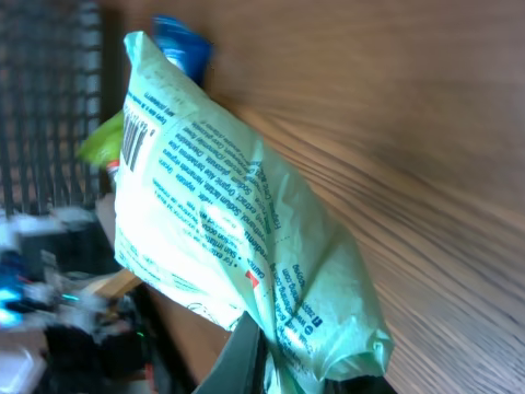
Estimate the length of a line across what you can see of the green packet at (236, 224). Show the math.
Actual span ~ 5.1 cm
Edge pixels: (172, 298), (289, 165)
Apparent span = sqrt((289 - 172)**2 + (298 - 165)**2) = 177 px
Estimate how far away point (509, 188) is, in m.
0.153
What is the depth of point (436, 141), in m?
0.178
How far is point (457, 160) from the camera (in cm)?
17.0
